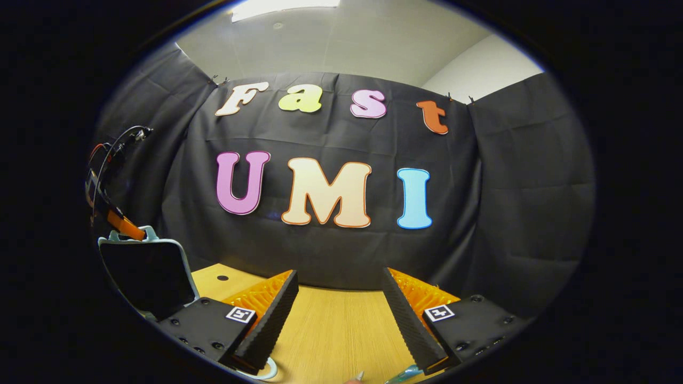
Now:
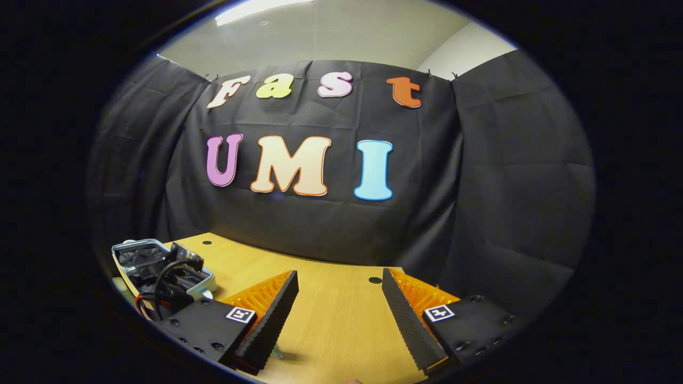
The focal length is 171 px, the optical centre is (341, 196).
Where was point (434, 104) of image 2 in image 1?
[457, 130]
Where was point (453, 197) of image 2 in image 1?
[475, 219]
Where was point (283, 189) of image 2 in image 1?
[322, 221]
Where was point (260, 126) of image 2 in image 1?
[286, 143]
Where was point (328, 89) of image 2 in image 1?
[361, 108]
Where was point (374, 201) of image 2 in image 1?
[416, 229]
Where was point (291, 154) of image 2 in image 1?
[329, 182]
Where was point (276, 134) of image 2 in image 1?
[308, 155]
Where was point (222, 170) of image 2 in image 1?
[240, 195]
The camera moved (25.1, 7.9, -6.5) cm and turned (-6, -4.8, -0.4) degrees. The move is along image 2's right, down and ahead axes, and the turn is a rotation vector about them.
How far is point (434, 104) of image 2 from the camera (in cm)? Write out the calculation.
Match in image 1: (457, 130)
Lens distortion: too large to triangulate
Depth by eye: about 77.5 cm
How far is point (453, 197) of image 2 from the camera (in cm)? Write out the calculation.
Match in image 1: (475, 219)
Lens distortion: too large to triangulate
Depth by eye: about 80.0 cm
